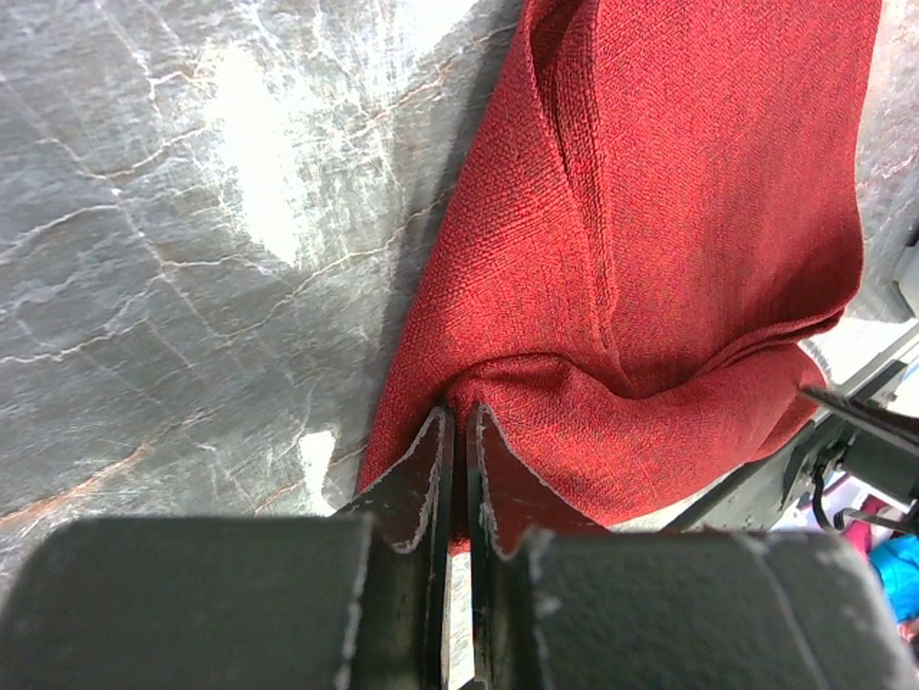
- What lateral correction lines the TCP up with the napkin at <675, 245>? Use centimeters.
- right: 7.4 centimetres
- Work out how far the napkin at <675, 245> is from the camera's viewpoint. Use centimeters.
- 19.4 centimetres
